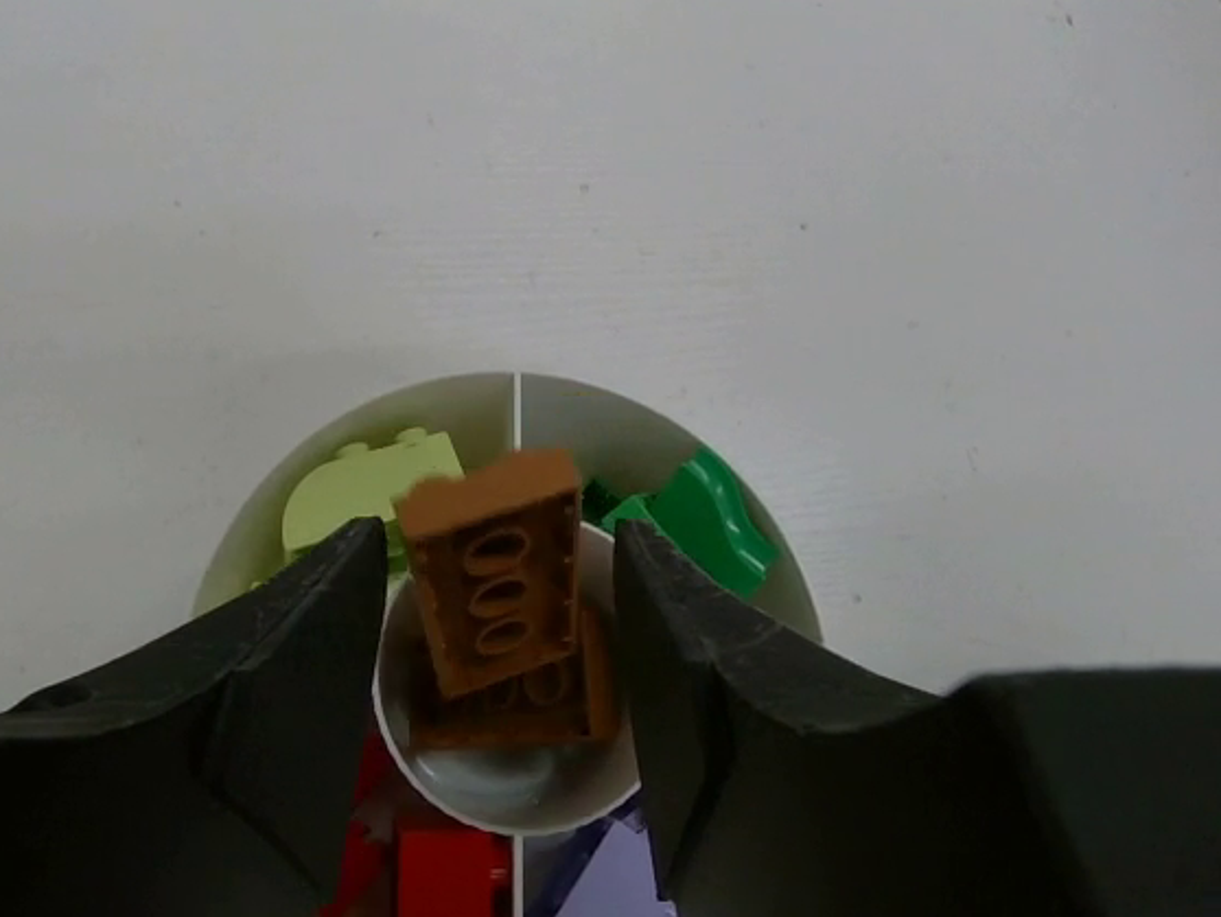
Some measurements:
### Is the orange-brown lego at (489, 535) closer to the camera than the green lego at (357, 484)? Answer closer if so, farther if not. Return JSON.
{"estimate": "closer"}

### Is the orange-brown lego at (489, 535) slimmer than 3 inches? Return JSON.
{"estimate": true}

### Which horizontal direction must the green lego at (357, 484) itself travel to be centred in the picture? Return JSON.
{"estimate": "right"}

